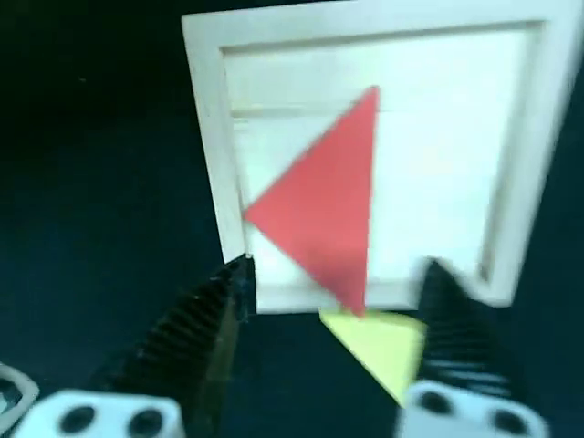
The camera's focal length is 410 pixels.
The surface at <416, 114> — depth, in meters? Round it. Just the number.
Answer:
0.15
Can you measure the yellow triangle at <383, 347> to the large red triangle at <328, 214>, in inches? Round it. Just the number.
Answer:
3
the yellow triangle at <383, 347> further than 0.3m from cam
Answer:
no
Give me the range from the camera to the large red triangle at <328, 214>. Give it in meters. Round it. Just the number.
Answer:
0.17
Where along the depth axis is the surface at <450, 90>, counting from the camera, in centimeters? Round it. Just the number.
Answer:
15
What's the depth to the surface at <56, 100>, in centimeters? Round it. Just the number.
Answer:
15
